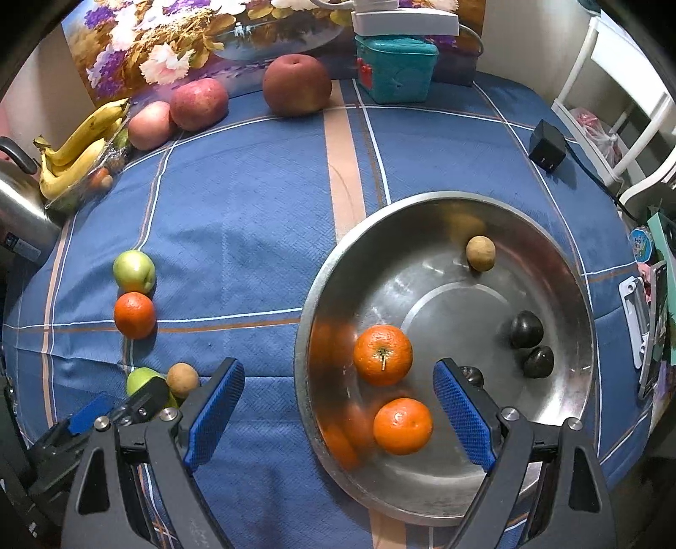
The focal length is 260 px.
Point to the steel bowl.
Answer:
(562, 270)

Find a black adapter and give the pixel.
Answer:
[547, 146]

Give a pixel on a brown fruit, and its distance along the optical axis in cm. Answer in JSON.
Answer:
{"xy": [481, 252], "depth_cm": 16.6}

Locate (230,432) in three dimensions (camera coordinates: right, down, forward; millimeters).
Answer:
(-76, 102, 155)

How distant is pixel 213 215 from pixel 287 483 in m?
0.222

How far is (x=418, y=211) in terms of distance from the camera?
0.549 feet

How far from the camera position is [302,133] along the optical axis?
8.89 inches

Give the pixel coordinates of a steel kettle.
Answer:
[17,207]

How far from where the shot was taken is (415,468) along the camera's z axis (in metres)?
0.142

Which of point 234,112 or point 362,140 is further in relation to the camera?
point 234,112

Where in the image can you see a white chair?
(629, 62)

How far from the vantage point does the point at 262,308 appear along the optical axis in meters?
0.179

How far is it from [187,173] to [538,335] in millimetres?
352

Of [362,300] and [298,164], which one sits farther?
[298,164]

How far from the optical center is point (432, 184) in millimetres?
200

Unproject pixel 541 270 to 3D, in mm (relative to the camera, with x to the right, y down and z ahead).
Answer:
(169, -17, 165)

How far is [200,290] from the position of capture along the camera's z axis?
0.609ft

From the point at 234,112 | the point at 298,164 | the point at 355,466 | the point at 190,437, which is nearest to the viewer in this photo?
the point at 190,437

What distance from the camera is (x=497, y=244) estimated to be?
6.98 inches

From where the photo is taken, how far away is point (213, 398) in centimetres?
8.1

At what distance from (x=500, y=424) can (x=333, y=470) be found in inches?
3.79

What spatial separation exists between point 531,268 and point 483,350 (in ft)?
0.269

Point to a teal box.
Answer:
[393, 68]
